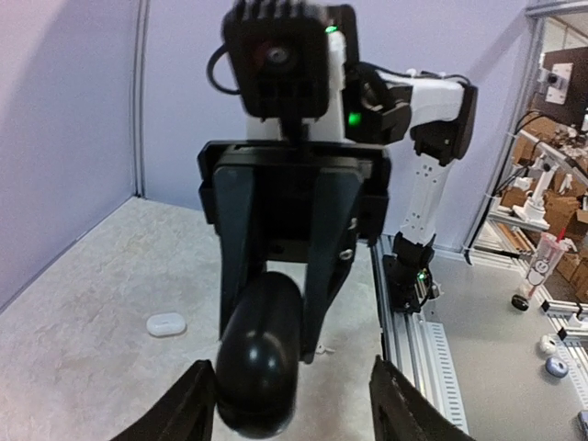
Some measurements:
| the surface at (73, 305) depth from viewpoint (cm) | 47.1 |
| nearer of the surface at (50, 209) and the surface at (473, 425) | surface at (473, 425) |
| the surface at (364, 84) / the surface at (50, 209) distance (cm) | 67.1 |
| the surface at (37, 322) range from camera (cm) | 40.9 |
